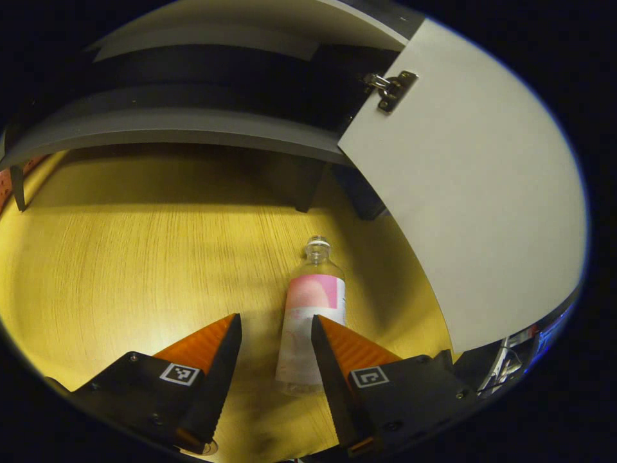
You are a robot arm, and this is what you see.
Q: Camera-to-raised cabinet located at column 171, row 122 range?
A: 12.0 cm
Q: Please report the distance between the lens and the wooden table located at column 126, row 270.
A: 14.1 cm
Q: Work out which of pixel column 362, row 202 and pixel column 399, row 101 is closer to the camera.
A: pixel column 399, row 101
